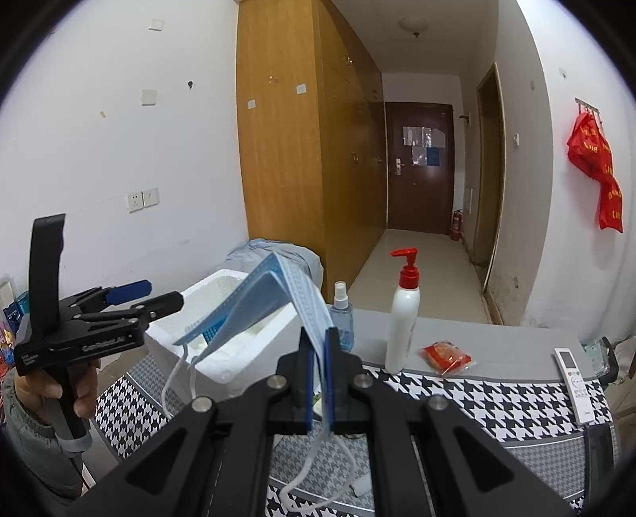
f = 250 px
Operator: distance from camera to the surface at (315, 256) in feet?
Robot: 4.8
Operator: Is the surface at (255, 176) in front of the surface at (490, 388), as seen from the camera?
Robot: no
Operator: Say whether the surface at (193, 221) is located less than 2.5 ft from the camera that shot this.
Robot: no
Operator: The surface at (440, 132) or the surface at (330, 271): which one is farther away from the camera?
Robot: surface at (440, 132)
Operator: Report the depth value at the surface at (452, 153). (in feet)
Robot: 9.5
